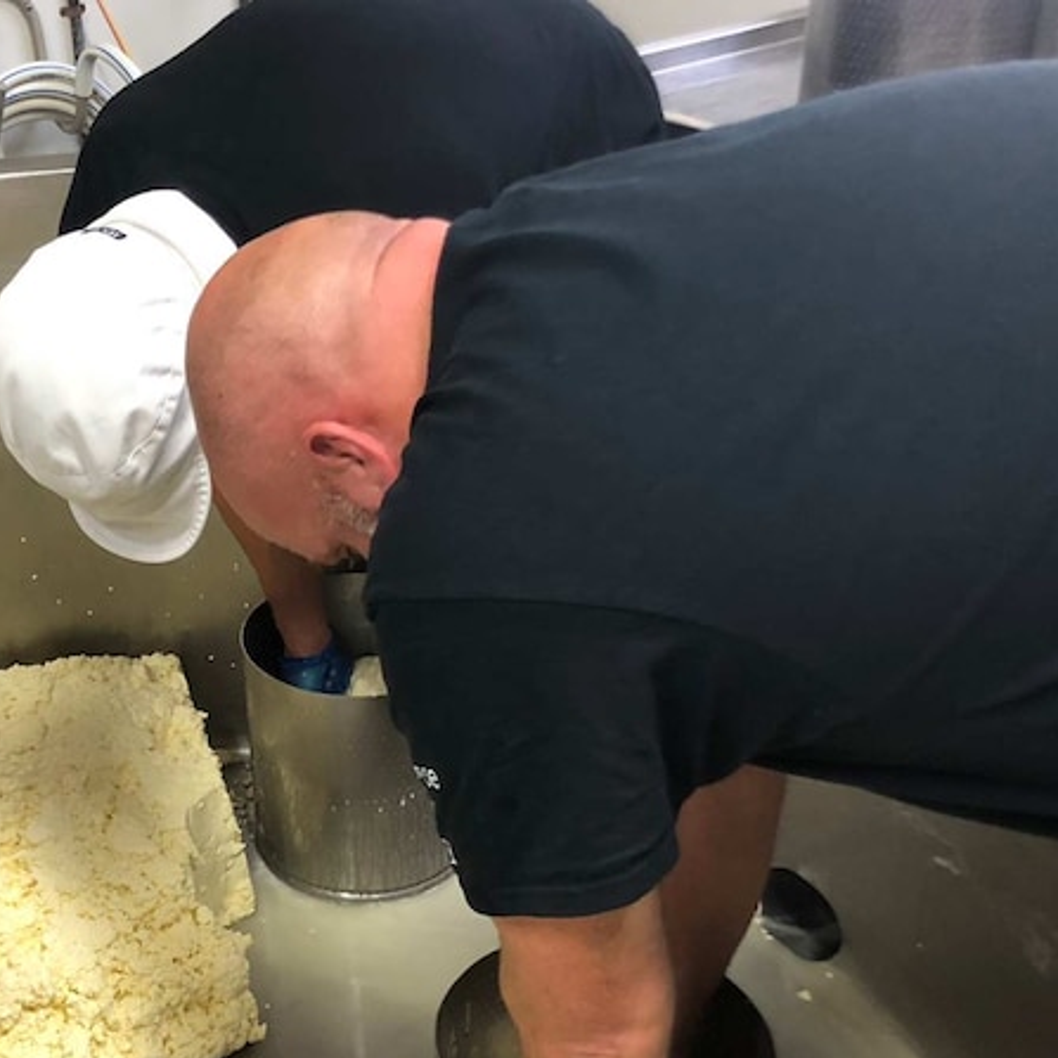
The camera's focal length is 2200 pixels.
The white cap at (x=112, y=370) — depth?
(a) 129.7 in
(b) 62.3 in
(b) 62.3 in
